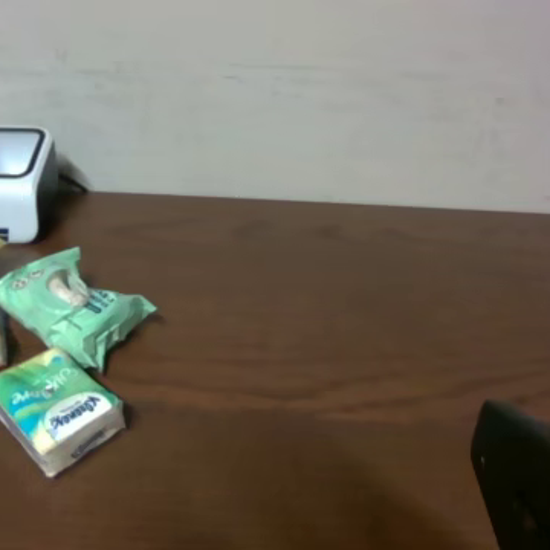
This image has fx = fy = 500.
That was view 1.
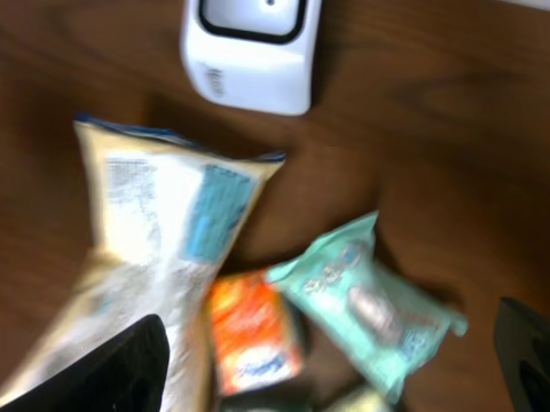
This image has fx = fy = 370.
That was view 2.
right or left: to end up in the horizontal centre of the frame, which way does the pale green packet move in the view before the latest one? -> Right.
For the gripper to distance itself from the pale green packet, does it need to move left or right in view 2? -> Left.
